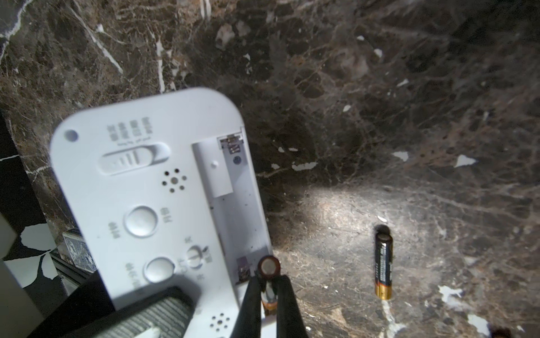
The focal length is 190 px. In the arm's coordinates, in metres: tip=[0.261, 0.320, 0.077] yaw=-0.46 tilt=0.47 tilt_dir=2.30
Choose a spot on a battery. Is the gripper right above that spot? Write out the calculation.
Battery: at (383, 238)
Going straight down, the gripper lands at: (302, 220)
Offset right in the image ≈ 0.054 m
Offset up in the image ≈ 0.004 m
Image right, in the arm's axes = (cos(yaw), sin(yaw)) = (cos(-0.46), sin(-0.46)) = (0.896, -0.444)
Image up, in the arm's axes = (-sin(yaw), cos(yaw)) = (0.444, 0.896)
Move = offset right × image right + offset up × image up = 0.054 × (0.896, -0.444) + 0.004 × (0.444, 0.896) = (0.050, -0.020) m
New position = tip + move = (0.261, 0.320) + (0.050, -0.020) = (0.311, 0.300) m
Length of the move = √(0.050² + (-0.020)²) = 0.054 m
Lined up (within 0.02 m)? 0.054 ≥ 0.02, so no
